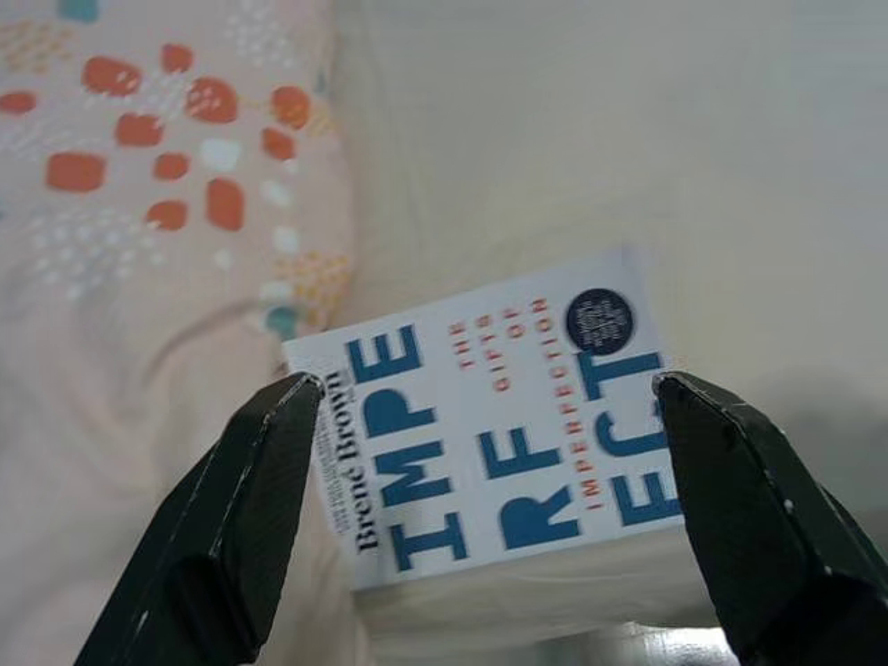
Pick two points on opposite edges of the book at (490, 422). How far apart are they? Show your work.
Real size ≈ 14.5 cm
Opposite edges: (460, 295), (523, 556)
Size in pixels = √((523 − 460)² + (556 − 295)²) = 268 px
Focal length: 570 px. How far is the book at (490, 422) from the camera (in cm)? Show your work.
Depth = focal length × real size ÷ size in pixels = 570 × 14.5 ÷ 268 = 30.8 cm
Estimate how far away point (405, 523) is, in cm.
31.0
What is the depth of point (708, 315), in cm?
33.4
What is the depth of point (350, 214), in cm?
39.9
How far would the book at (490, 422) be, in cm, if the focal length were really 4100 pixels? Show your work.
Depth = focal length × real size ÷ size in pixels = 4100 × 14.5 ÷ 268 = 221.8 cm
